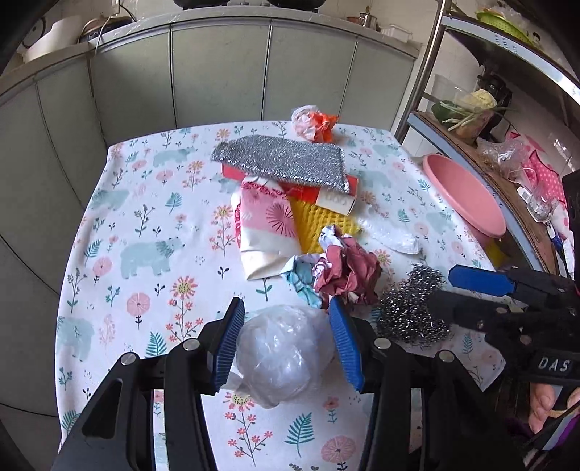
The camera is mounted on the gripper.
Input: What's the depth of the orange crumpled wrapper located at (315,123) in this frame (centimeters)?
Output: About 29.3 centimeters.
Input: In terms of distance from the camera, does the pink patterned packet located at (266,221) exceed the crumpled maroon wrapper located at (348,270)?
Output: Yes.
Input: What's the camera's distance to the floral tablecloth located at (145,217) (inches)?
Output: 7.8 inches or so.
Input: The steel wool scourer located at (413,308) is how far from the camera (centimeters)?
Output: About 13.8 centimeters from the camera.
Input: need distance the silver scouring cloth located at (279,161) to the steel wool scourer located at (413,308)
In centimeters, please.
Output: roughly 17.0 centimeters
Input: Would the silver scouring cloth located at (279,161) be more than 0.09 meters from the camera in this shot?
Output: Yes.
